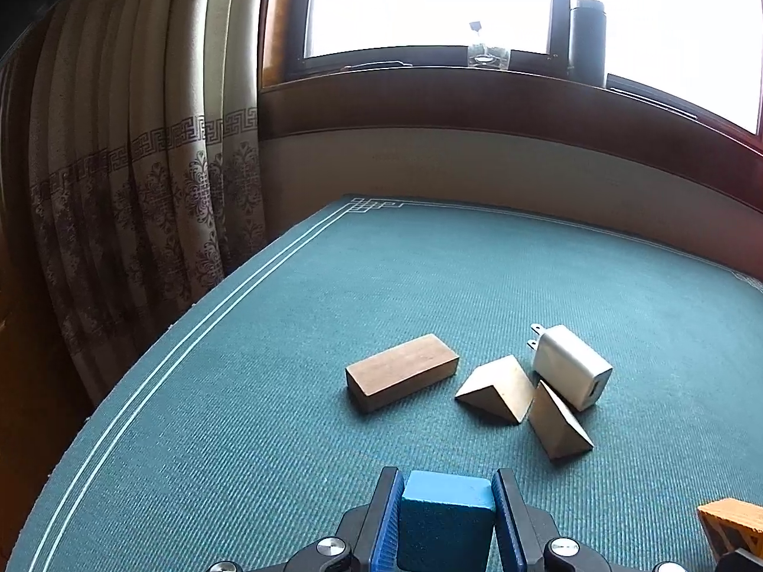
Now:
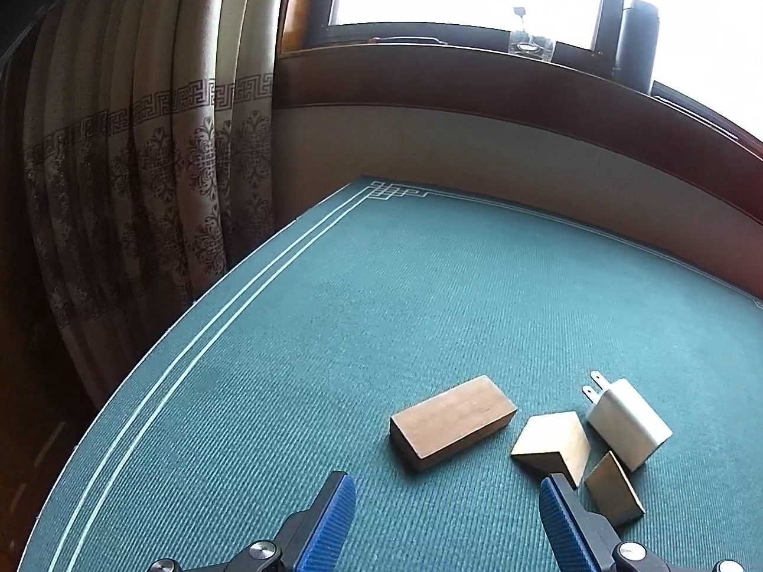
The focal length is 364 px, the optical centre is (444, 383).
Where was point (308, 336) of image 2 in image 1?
[286, 320]
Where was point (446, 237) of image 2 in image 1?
[415, 237]
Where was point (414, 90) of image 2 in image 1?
[385, 111]
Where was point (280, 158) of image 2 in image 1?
[270, 185]
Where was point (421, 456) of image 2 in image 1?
[367, 394]
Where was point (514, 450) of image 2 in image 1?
[458, 393]
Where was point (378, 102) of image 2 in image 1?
[354, 126]
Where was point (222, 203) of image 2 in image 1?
[219, 229]
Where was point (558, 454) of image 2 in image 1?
[495, 390]
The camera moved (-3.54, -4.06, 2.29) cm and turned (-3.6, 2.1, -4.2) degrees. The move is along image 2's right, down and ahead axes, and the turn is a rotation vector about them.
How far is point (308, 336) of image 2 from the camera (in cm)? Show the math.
Same point in image 1: (286, 320)
Lens distortion: too large to triangulate
Depth ≈ 22.0 cm
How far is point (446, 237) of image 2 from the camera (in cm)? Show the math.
Same point in image 1: (415, 237)
Lens distortion: too large to triangulate
Depth ≈ 35.1 cm
